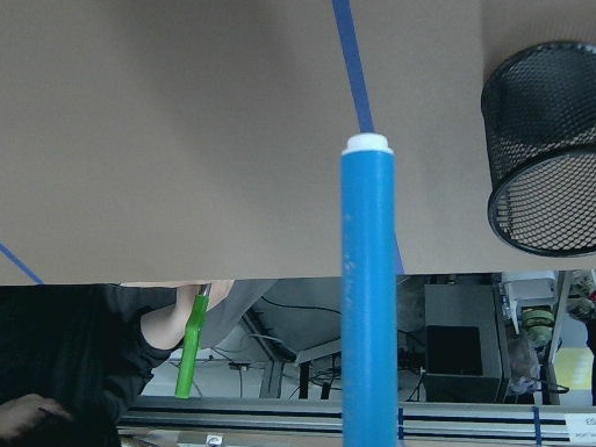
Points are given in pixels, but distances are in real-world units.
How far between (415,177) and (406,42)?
0.121m

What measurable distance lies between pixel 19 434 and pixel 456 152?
726 mm

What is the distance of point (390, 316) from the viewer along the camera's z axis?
130 mm

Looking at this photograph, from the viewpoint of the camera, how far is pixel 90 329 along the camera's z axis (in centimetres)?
105.0

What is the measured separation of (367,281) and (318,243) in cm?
38.0

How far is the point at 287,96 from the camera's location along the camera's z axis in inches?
14.77

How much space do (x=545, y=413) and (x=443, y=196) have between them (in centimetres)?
70.3

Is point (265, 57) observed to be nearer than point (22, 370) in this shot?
Yes

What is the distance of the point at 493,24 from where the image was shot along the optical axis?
1.017ft

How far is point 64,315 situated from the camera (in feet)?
3.380

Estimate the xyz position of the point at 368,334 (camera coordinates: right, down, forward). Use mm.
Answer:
(17, 27, 128)

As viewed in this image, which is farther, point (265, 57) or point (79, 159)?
point (79, 159)

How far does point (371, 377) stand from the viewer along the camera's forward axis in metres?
0.129

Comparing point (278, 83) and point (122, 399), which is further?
point (122, 399)

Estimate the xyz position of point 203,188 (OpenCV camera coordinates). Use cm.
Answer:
(-8.1, -3.0, 46.9)

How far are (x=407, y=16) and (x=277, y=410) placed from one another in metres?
0.936

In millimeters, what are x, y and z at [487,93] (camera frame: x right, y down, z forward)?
(121, -83, 337)

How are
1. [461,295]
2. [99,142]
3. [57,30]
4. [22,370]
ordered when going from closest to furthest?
[57,30] → [99,142] → [22,370] → [461,295]

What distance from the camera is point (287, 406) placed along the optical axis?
109.3 cm

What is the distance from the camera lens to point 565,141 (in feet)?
0.860

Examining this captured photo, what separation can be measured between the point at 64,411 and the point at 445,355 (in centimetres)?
102.7

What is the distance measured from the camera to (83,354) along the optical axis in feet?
3.360

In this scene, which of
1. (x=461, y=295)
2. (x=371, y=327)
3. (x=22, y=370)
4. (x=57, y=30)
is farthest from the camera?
(x=461, y=295)
